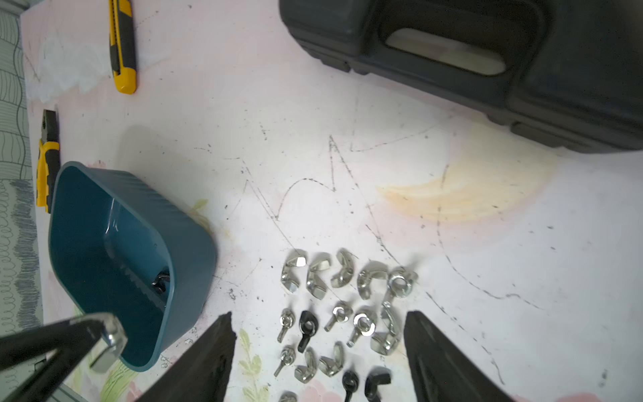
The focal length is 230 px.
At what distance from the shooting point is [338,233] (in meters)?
0.22

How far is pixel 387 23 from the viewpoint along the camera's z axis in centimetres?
15.9

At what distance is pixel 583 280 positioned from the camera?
0.15 meters

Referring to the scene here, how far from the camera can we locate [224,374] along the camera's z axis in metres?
0.09

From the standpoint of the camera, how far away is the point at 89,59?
0.37m

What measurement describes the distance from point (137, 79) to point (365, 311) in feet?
1.35

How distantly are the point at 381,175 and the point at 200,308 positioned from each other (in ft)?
0.85

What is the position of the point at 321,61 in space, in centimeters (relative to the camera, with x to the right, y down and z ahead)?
(0.3, -11.0, 19.8)

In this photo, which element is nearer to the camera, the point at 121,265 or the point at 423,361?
the point at 423,361

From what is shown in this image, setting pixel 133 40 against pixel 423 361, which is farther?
pixel 133 40

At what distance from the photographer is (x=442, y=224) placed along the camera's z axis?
185 mm

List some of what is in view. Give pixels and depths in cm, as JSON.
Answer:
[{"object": "silver nut", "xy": [112, 334], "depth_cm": 14.7}, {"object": "case", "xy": [452, 52], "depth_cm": 17.2}, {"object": "mat", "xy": [452, 243], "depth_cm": 18.2}]

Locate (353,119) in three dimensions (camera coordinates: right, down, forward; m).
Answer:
(0.033, -0.066, 0.208)

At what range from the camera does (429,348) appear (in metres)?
0.08

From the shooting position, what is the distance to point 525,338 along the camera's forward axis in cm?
16.8

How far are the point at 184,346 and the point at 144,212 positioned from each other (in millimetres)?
195

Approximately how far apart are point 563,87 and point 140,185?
0.41 m

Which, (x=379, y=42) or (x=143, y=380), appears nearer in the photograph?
(x=379, y=42)
